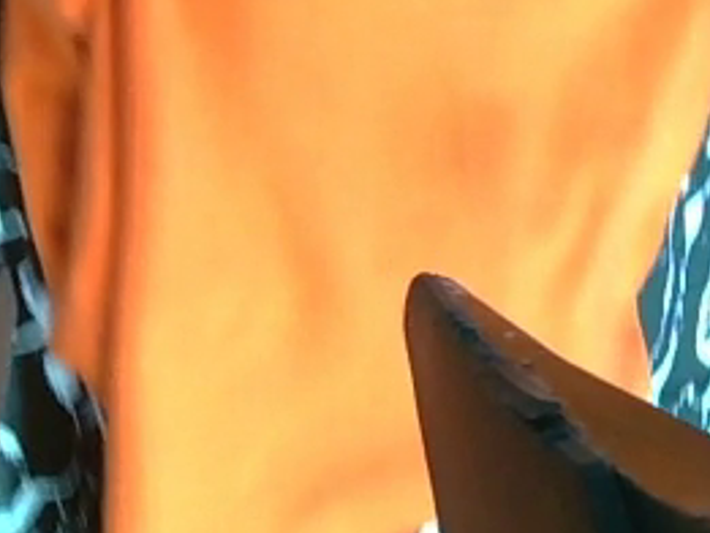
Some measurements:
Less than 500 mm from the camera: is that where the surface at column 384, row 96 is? Yes.
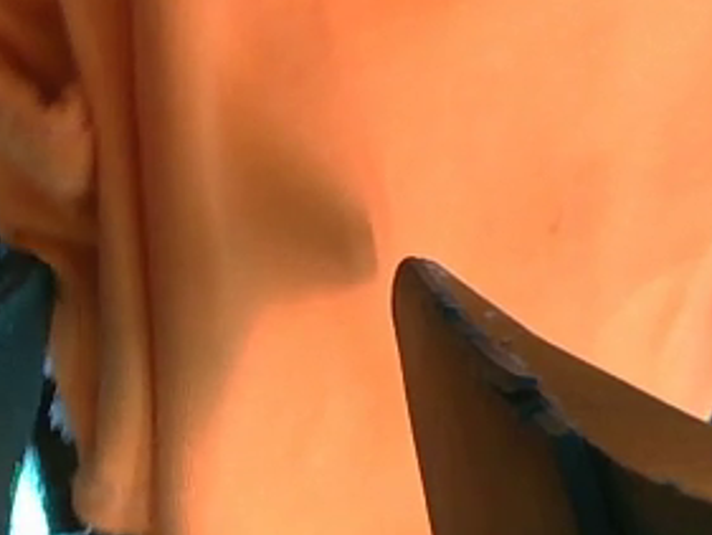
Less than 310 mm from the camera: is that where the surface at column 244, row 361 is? Yes.
